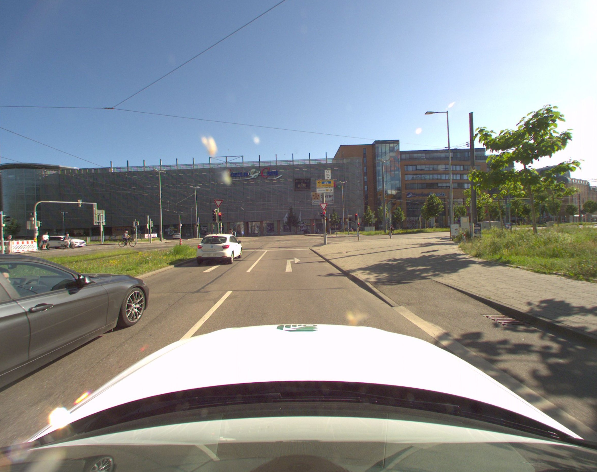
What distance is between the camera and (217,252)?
11.2 meters

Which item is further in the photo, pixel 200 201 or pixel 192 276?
pixel 200 201

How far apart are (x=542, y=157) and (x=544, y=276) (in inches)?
331

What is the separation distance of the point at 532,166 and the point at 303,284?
498 inches

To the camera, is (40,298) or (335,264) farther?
(335,264)

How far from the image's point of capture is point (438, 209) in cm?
4347

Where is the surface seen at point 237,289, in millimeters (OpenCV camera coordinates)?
(-1669, 1421, 6743)

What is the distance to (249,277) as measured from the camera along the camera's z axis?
8.44m

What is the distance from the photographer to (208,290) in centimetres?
665

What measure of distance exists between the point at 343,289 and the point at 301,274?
8.29 ft

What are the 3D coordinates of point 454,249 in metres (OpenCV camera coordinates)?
(8.00, 0.67, 12.95)

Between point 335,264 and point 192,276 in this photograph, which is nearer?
point 192,276

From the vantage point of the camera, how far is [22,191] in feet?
249

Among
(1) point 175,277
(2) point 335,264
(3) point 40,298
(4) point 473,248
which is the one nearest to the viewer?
(3) point 40,298

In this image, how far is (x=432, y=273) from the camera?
7.67 m

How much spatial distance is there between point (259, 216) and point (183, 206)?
2446cm

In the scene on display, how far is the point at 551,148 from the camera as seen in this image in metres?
10.2

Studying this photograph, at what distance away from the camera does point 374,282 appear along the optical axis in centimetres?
689

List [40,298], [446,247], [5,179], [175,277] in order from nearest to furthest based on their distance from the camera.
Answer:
[40,298] < [175,277] < [446,247] < [5,179]

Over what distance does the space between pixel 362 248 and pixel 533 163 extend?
30.5 feet

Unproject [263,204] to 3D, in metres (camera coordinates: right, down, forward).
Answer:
(-11.31, -10.06, 78.33)

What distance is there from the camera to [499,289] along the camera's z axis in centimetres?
563

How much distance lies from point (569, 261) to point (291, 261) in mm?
9568
